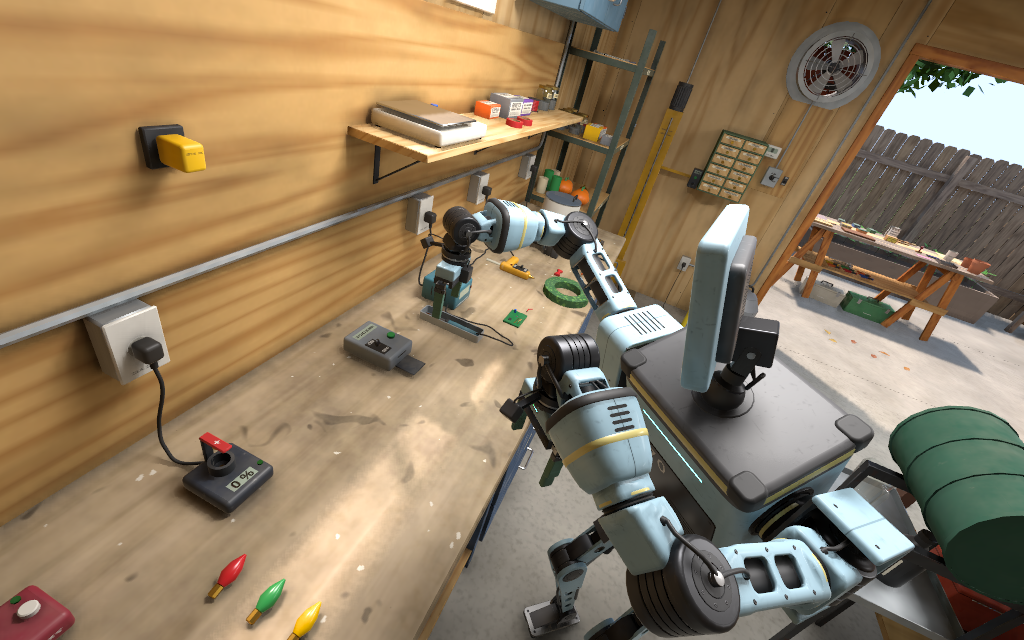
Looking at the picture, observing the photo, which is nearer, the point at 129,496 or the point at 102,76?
the point at 102,76

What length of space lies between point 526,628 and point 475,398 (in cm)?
96.6

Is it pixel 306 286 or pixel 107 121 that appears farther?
pixel 306 286

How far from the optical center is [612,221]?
3.820 m

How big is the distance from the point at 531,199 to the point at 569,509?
1.844 meters

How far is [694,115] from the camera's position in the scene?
324.8 cm

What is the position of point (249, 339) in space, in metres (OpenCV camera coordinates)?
(-0.604, 0.045, 0.996)

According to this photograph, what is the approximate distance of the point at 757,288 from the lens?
3.622 meters

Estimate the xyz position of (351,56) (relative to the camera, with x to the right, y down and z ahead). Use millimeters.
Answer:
(-350, -574, 944)

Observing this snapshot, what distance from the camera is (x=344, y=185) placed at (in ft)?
3.565

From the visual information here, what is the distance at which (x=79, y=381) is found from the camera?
2.276 feet

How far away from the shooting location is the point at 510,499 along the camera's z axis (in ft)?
6.324

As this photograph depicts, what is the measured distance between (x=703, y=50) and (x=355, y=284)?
3.101 m

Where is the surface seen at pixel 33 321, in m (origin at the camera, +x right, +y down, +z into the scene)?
(-0.670, 0.002, 0.607)

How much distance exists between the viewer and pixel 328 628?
0.664 meters

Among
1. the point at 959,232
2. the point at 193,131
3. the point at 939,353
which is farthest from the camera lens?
the point at 959,232

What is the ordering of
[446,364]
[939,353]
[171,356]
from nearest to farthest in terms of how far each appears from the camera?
[171,356] → [446,364] → [939,353]

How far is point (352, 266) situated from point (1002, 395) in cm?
581.1

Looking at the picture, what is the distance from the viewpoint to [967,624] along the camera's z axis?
164.9 centimetres

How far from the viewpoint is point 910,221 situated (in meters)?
5.990

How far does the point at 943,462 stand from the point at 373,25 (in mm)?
1828

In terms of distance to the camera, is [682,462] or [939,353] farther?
[939,353]

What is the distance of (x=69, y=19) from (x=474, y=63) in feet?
3.654
